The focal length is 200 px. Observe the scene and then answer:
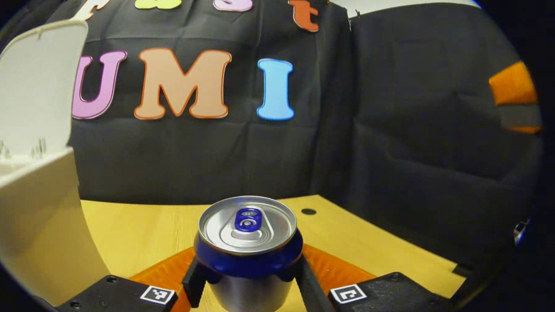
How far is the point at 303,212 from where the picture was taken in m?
0.567

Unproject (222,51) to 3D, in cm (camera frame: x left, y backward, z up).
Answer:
(19.2, -60.9, 44.7)

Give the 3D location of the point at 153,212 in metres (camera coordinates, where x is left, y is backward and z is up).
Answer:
(0.372, -0.486, -0.204)

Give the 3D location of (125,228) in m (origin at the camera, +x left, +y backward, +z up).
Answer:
(0.390, -0.363, -0.225)

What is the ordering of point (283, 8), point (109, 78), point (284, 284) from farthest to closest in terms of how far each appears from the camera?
1. point (283, 8)
2. point (109, 78)
3. point (284, 284)

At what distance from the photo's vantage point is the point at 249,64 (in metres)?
0.661

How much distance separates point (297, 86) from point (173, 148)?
1.802 ft

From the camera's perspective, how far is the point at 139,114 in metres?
0.519

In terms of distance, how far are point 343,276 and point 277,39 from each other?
0.868m

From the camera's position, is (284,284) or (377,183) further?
(377,183)

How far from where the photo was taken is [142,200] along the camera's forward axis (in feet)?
1.845

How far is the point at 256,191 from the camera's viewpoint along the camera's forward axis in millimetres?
751

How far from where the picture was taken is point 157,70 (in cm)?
52.1

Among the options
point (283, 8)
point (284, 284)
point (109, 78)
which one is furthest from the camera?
point (283, 8)

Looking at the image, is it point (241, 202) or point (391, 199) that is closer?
point (241, 202)

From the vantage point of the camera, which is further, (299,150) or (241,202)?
(299,150)

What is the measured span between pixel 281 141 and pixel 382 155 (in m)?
0.470

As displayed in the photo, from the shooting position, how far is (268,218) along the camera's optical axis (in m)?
0.115

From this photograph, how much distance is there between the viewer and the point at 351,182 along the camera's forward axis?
3.018 feet

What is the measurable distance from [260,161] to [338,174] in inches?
15.59

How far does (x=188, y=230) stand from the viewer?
0.434 meters

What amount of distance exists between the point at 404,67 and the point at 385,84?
157mm

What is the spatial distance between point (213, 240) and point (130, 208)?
0.594 m
